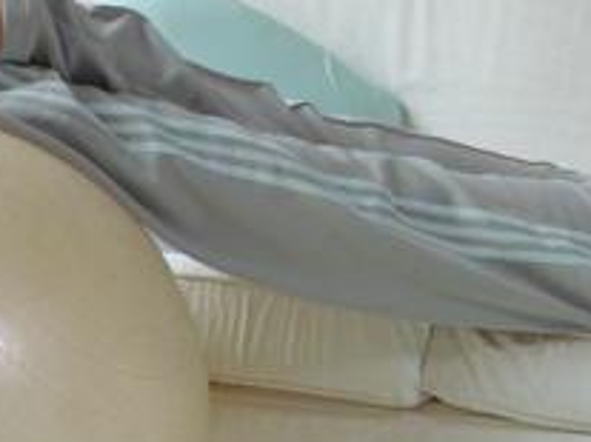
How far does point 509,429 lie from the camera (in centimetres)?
219

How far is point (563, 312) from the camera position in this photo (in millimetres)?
2154

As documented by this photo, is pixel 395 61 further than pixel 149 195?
Yes

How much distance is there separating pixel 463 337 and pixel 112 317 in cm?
44

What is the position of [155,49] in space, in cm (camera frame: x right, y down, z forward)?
(-13, -16, 226)

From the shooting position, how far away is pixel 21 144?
1.97m

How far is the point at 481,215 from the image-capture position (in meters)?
2.21

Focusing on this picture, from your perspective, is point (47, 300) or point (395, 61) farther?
point (395, 61)

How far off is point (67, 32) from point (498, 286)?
1.51 ft

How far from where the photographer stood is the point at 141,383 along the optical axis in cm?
189

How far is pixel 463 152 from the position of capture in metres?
2.41

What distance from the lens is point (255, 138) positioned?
217cm

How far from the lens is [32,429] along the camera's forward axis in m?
1.83

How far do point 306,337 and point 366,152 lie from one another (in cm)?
20

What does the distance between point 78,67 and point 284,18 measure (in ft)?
2.18

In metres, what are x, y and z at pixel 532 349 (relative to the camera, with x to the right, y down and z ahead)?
(0.22, 0.12, 2.18)

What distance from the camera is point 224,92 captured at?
7.52 ft

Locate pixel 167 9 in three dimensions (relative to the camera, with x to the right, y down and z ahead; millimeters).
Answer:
(-149, -245, 2738)

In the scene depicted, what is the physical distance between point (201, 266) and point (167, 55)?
0.21 m

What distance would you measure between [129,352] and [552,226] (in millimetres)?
516
